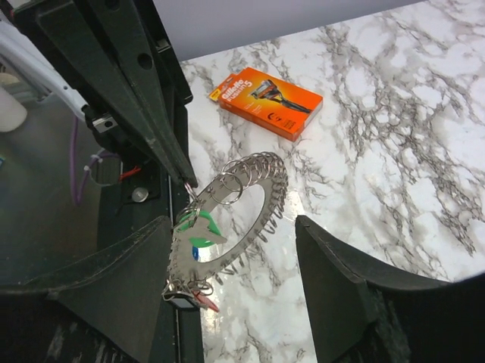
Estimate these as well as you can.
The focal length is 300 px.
Current distance from fingertips to the orange razor box at (280, 106)?

I estimate 43 cm.

